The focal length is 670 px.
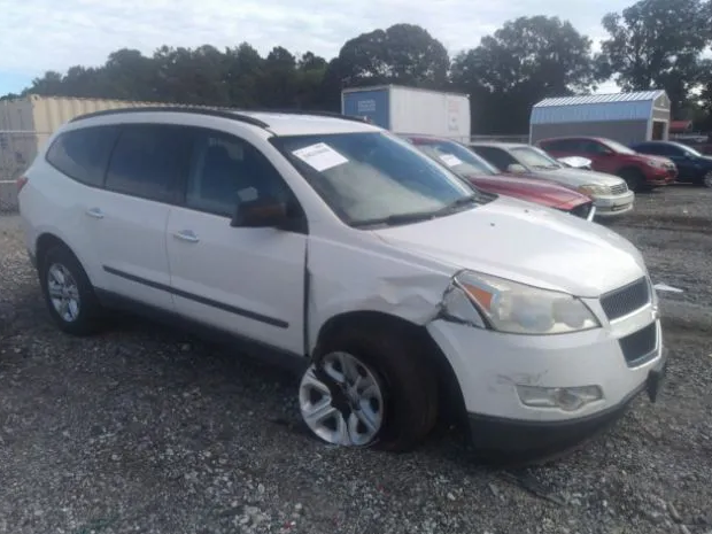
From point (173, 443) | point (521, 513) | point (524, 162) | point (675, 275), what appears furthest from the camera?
point (524, 162)

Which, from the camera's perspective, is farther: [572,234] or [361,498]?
[572,234]

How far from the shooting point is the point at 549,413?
287 cm

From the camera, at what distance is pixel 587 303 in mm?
2937

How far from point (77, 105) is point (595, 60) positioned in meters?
61.7

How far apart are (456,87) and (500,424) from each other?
2605 inches

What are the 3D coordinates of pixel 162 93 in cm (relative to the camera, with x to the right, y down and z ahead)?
(-1888, -1692, 6497)

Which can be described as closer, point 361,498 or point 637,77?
point 361,498

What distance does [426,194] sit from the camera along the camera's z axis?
3985mm

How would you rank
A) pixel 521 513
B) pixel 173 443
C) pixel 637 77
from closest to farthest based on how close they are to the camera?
pixel 521 513 → pixel 173 443 → pixel 637 77

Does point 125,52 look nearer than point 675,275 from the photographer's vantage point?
No

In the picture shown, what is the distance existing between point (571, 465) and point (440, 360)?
0.90 metres

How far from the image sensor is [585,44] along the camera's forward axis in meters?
65.7

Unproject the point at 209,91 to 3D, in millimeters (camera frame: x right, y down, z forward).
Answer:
(-13800, -16559, 62773)

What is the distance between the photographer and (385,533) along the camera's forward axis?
2.78 m

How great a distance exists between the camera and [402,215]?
362cm

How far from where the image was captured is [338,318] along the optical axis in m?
3.32

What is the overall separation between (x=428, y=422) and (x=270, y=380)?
147 cm

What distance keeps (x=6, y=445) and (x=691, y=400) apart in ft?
12.7

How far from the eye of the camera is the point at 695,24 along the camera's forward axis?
60598 millimetres

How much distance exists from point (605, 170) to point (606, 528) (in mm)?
16484

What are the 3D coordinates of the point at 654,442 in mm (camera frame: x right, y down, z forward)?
(1559, 919, 3496)

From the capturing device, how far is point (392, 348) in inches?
121
